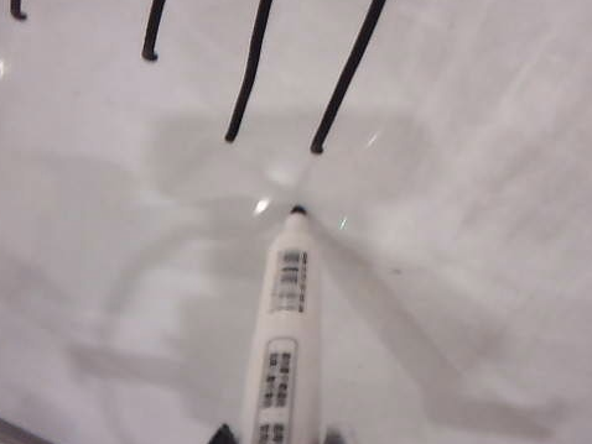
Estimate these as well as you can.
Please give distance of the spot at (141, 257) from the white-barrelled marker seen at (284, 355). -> 10.1 centimeters.
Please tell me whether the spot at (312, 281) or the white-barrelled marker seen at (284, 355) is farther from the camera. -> The spot at (312, 281).
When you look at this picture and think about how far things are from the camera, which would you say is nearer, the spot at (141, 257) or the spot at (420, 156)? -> The spot at (420, 156).
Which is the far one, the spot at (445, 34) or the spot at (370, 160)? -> The spot at (370, 160).
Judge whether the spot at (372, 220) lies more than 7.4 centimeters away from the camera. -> Yes.
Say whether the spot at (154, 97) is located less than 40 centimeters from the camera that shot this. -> Yes.
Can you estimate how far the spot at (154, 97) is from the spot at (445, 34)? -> 8.3 centimeters.
